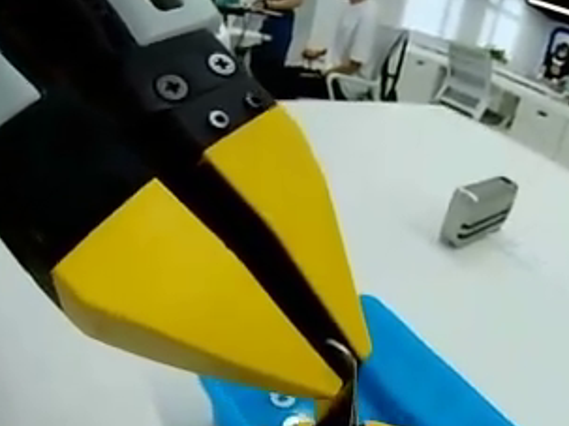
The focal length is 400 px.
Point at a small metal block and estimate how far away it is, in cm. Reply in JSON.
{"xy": [481, 209], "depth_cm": 41.6}
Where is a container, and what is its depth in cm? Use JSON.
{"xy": [470, 413], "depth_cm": 19.4}
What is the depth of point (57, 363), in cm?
20.5
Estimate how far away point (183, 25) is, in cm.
6.7
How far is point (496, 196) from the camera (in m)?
0.43
